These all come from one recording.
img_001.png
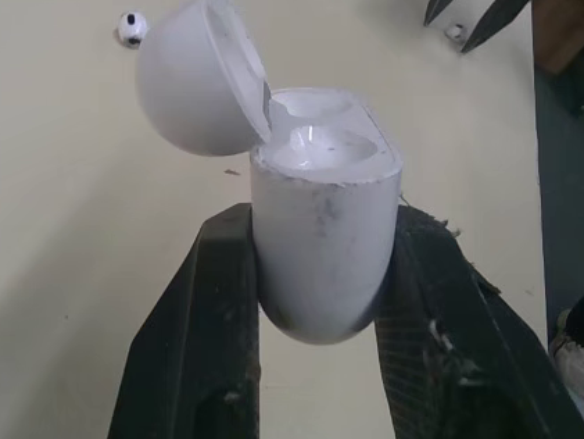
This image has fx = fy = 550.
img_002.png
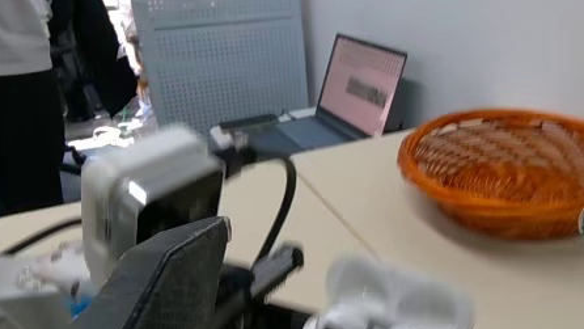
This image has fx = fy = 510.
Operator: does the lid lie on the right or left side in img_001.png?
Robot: left
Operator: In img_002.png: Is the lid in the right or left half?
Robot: right
